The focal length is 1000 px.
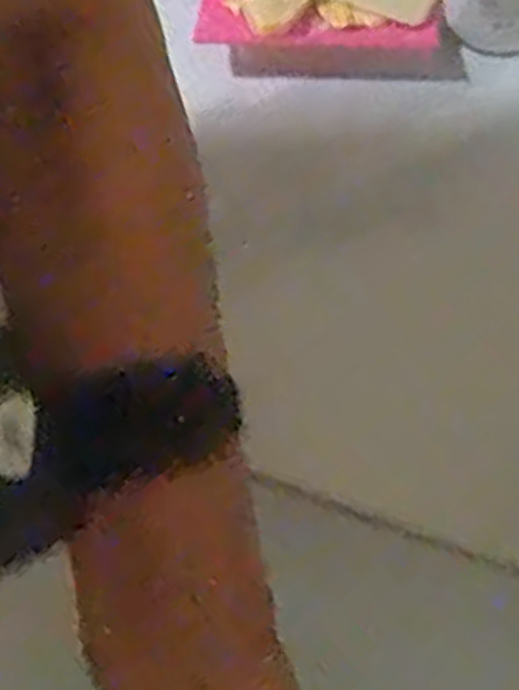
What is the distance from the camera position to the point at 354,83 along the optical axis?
595mm

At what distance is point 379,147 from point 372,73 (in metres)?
0.046

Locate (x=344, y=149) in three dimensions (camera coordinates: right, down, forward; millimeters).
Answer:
(52, -119, 594)

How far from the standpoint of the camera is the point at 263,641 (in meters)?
0.355

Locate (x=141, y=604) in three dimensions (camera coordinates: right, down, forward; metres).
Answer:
(-0.039, 0.087, 0.364)

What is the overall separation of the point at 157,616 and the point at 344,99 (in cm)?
34.4

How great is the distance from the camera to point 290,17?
56.9cm

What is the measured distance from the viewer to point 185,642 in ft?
1.179

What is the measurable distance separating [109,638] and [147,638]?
0.042 feet

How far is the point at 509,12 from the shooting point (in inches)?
21.88

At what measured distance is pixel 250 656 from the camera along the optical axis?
35.5 cm

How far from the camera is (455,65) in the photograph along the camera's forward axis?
59.3 cm

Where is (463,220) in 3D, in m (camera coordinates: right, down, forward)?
(0.122, -0.074, 0.587)

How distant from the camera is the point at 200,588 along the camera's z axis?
0.362 metres

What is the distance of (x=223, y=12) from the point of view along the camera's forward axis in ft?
1.918
